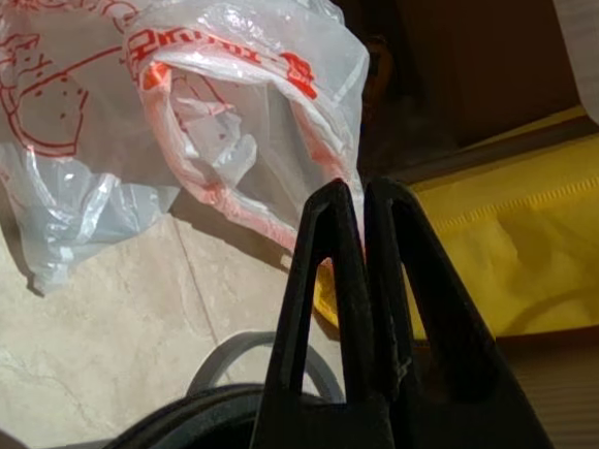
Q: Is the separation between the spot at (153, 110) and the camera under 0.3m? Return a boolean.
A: false
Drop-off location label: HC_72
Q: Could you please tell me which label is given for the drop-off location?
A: The drop-off location label is HC_72.
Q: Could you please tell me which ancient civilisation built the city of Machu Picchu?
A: Machu Picchu was built by the Inca civilisation.
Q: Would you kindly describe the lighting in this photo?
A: The lighting is uneven, with the pale floor well lit and the upper right area in deep shadow.
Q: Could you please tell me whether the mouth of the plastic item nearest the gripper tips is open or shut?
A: It is open
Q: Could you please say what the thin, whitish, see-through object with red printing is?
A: A plastic bag
